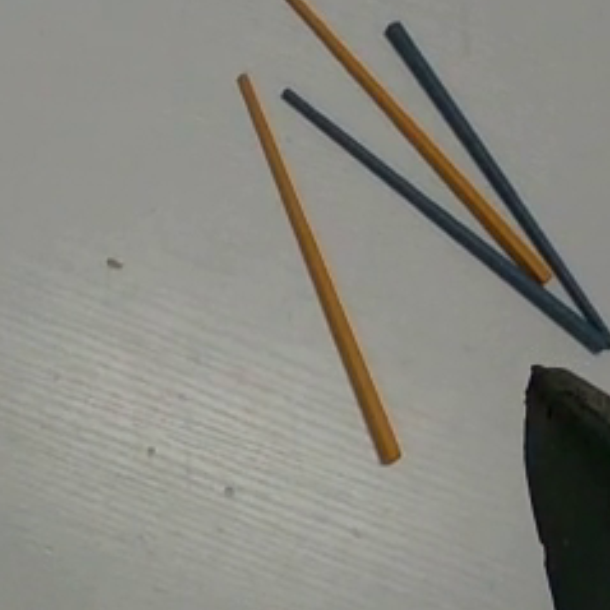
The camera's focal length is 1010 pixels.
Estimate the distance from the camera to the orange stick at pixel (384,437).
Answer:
41.2 cm
